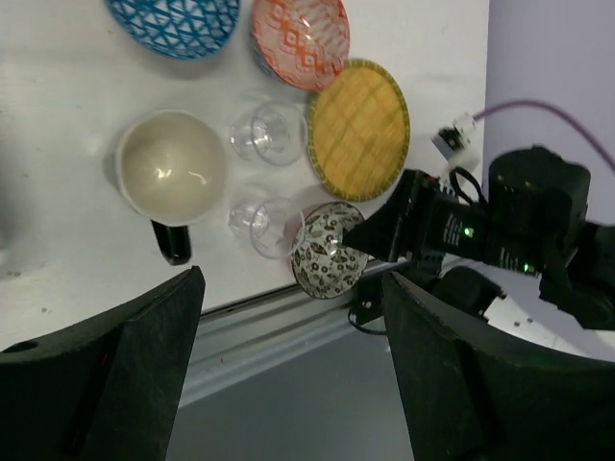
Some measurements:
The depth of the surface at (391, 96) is 51.0 cm.
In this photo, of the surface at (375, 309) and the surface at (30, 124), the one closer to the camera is the surface at (30, 124).
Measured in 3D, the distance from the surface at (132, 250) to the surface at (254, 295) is 15.2 cm.
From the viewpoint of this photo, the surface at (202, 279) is 15.0 cm away.
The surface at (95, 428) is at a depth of 7.6 cm.
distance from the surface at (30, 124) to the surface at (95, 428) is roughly 32.1 cm
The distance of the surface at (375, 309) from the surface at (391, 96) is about 30.7 cm.
